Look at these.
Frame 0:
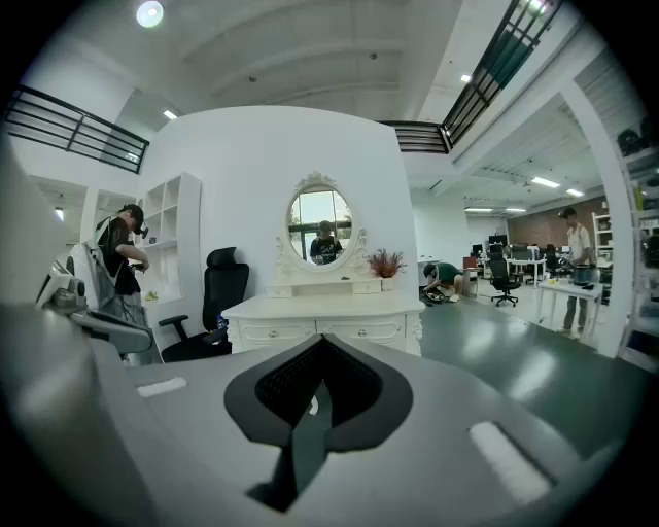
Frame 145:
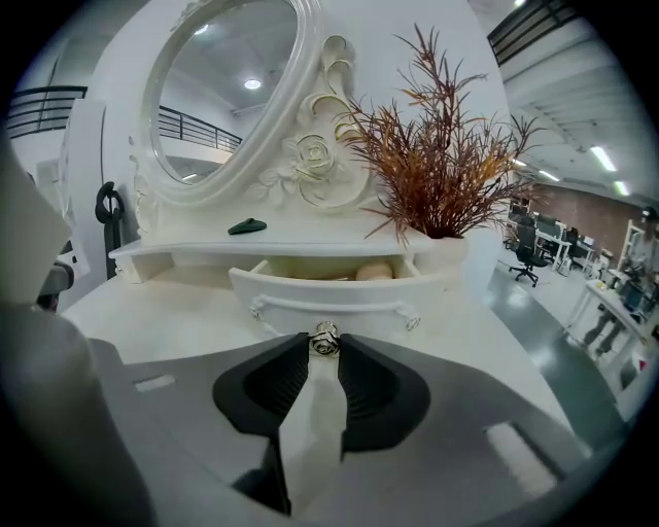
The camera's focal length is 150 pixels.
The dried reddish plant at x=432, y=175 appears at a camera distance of 5.4 inches.
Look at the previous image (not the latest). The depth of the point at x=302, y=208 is 43.5 inches.
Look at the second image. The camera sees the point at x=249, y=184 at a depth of 9.6 inches.
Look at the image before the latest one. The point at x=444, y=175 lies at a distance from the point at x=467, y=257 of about 91.5 inches.
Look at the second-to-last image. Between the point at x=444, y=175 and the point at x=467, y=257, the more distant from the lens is the point at x=467, y=257.
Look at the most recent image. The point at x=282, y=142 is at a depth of 8.2 inches.
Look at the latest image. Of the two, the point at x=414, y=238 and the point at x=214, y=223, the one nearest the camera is the point at x=414, y=238.
